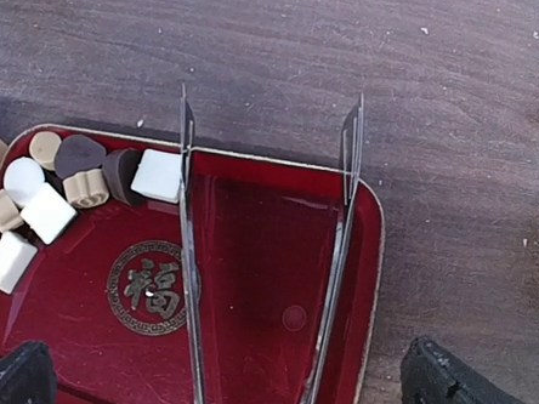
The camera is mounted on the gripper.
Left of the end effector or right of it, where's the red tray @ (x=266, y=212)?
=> Right.
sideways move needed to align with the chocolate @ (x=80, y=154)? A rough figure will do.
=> Left: 0.09 m.
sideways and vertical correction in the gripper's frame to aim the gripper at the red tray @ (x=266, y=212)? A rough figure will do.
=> Right: 0.02 m, then down: 0.04 m.
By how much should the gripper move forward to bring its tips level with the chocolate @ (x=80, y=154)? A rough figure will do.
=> 0.16 m.
